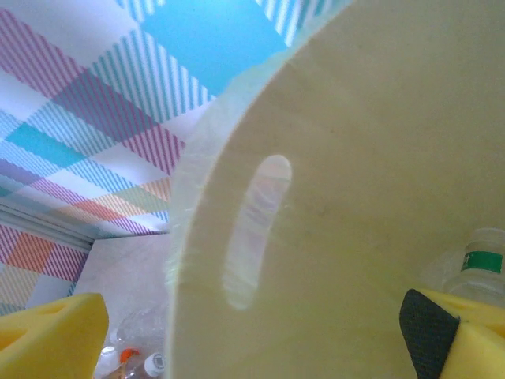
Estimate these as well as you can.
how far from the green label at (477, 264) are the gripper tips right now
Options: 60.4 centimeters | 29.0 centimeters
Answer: 29.0 centimeters
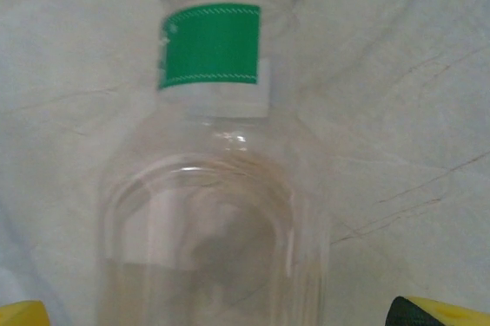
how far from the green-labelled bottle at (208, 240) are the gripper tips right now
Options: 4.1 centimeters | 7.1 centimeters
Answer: 4.1 centimeters
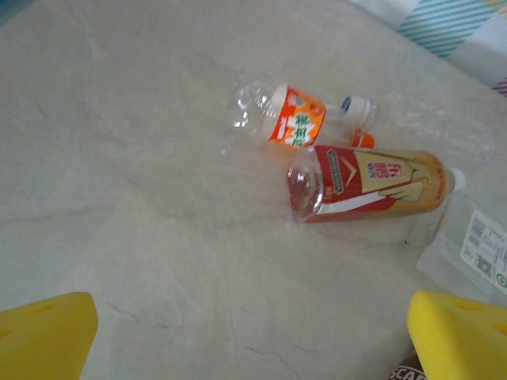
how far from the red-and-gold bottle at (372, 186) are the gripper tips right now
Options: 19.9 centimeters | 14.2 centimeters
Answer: 19.9 centimeters
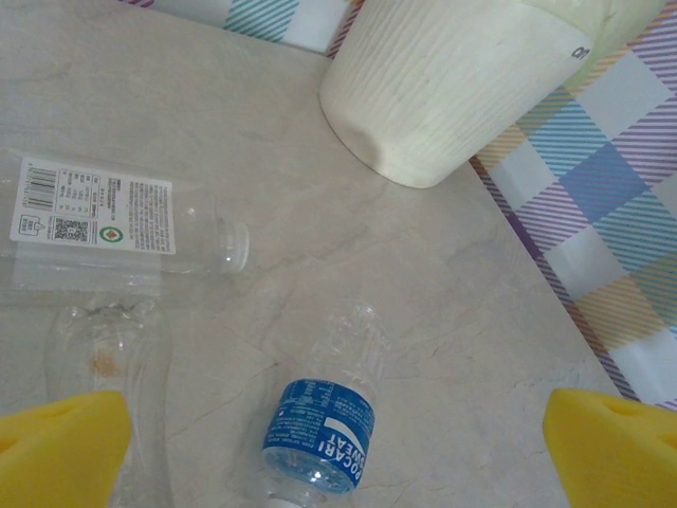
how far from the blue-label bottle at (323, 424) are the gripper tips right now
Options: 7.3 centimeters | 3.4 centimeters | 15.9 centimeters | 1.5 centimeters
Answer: 15.9 centimeters
